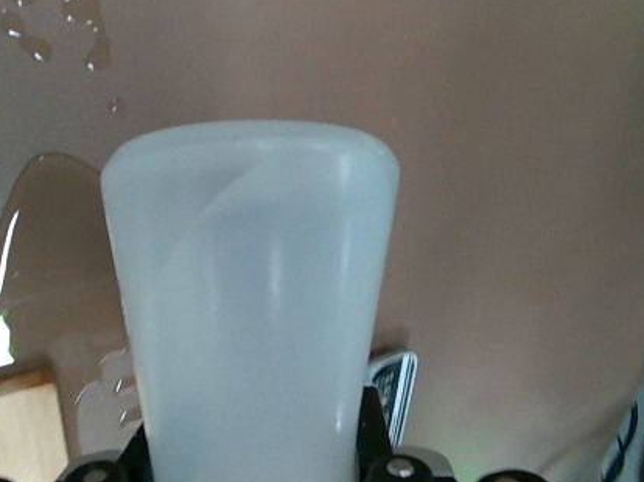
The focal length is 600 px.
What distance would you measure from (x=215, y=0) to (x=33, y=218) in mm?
158

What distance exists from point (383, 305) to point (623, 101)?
0.961 feet

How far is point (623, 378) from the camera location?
91.1 centimetres

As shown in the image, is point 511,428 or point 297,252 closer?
point 297,252

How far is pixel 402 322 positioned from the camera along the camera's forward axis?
0.560m

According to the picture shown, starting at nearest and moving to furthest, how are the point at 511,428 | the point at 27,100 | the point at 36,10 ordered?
the point at 36,10
the point at 27,100
the point at 511,428

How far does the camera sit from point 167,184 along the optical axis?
0.401 ft

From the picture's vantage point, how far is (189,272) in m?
0.123

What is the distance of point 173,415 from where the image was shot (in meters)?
0.130

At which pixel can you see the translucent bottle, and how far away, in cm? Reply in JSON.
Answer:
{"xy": [251, 303], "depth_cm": 12.3}

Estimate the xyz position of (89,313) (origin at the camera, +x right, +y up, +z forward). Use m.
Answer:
(-0.148, -0.046, 0.384)

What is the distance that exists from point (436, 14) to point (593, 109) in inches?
8.74

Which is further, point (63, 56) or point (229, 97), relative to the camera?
point (229, 97)

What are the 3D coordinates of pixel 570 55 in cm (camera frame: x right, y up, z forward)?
(20.3, 15.3, 48.5)

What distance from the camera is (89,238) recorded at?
0.357 metres

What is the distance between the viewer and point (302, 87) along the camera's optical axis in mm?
375

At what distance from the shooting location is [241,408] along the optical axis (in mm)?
126

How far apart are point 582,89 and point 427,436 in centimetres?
40.8
